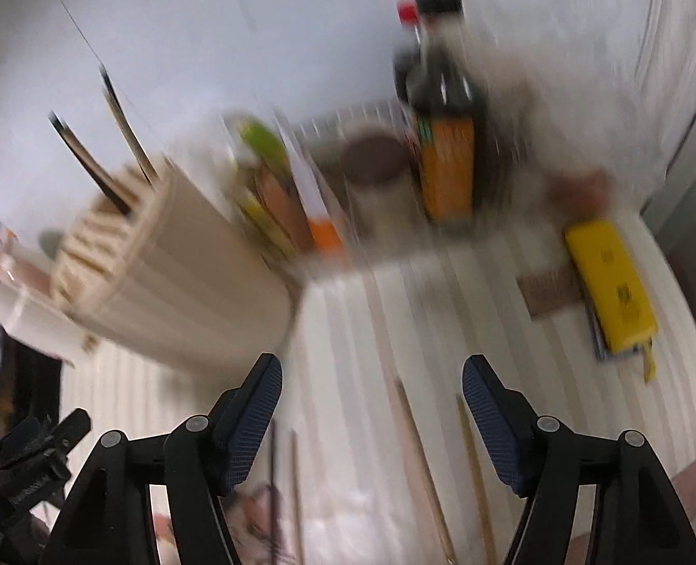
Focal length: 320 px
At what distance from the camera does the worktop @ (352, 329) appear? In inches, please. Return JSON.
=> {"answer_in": 12.3}
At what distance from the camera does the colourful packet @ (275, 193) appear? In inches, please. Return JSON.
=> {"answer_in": 11.2}
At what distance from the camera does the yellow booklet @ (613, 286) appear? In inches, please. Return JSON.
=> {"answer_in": 9.4}
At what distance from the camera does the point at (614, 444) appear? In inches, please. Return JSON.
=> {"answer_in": 2.3}
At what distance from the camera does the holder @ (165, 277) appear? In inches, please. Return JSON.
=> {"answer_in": 7.7}
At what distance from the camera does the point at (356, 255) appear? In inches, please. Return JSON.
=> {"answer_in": 12.7}
